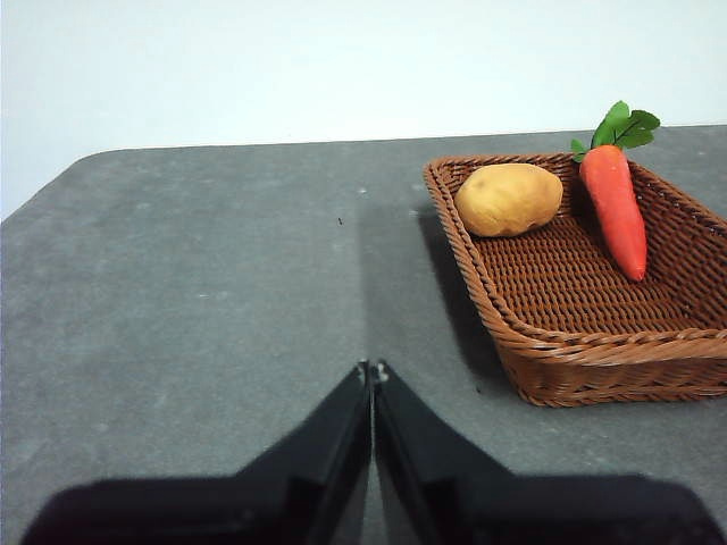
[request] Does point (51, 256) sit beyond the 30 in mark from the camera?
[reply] Nope.
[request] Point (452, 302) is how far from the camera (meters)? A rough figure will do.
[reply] In this image, the depth of point (452, 302) is roughly 0.39 m.
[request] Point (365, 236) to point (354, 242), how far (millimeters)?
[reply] In the real scene, point (365, 236) and point (354, 242) are separated by 14 mm, point to point.
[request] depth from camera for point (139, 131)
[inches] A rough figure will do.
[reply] The distance from the camera to point (139, 131) is 28 in.
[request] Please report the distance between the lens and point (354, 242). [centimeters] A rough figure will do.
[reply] The z-distance from the camera to point (354, 242) is 47 cm.
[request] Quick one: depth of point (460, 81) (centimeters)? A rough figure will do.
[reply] Point (460, 81) sits 71 cm from the camera.
